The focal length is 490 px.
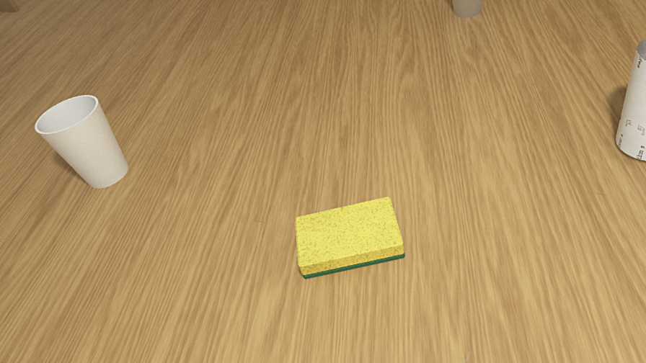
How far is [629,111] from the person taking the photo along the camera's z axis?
50.2 centimetres

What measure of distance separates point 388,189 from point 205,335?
258 millimetres

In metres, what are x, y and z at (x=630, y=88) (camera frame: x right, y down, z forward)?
(0.311, -0.094, 0.493)

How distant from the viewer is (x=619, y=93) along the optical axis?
0.61m

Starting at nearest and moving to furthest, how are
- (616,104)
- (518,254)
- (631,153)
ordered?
(518,254) < (631,153) < (616,104)

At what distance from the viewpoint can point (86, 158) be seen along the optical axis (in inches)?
26.01

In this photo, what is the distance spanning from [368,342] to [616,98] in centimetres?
44.0

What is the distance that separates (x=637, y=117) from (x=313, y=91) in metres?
0.44

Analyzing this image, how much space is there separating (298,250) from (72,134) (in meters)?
0.35

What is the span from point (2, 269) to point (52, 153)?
247 mm

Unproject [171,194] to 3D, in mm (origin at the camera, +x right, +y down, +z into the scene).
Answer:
(-204, 17, 659)

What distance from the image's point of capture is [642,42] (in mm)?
473

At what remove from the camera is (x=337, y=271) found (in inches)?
19.75

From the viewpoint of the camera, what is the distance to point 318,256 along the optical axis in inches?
19.41

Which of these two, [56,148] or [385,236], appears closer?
[385,236]

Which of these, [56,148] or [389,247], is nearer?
[389,247]

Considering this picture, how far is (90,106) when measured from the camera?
0.69 metres

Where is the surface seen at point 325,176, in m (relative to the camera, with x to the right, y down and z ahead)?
(0.003, -0.006, 0.616)

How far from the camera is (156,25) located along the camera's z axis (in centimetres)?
113.1

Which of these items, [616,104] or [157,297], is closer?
[157,297]

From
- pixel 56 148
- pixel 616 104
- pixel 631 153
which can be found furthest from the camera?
pixel 56 148

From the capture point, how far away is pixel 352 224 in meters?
0.51

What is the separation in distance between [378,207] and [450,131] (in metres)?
0.17
